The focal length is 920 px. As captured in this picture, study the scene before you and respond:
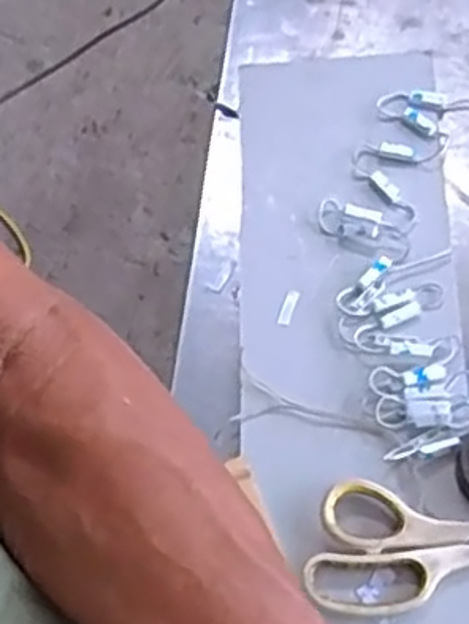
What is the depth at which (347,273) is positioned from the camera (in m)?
0.61

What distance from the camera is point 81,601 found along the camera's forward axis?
0.30 metres

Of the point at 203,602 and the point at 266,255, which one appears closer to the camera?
the point at 203,602

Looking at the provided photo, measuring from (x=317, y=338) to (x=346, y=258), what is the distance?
0.196 feet

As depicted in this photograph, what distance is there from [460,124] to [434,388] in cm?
20.9

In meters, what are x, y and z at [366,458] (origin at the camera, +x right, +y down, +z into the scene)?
(0.079, 0.088, 0.542)

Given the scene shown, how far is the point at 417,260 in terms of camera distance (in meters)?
0.60

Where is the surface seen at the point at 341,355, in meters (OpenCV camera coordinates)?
(0.068, 0.028, 0.579)

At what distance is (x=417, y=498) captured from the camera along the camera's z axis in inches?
20.78

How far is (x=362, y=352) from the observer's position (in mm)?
576

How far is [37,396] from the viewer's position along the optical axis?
0.31m

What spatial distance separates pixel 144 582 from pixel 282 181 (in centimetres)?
40.7

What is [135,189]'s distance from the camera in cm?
163.5

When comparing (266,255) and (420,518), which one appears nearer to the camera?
(420,518)

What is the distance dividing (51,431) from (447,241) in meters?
0.38

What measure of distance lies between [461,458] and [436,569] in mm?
69

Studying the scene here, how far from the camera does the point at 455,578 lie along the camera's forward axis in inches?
19.68

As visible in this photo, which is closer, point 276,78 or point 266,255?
point 266,255

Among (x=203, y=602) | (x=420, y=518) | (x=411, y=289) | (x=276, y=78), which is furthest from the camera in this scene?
(x=276, y=78)

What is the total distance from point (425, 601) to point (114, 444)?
0.27 meters

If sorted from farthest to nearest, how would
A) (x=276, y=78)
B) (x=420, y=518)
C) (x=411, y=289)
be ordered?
1. (x=276, y=78)
2. (x=411, y=289)
3. (x=420, y=518)

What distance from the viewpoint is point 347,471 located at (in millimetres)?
540

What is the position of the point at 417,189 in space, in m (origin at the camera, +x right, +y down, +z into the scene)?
(0.124, -0.082, 0.631)
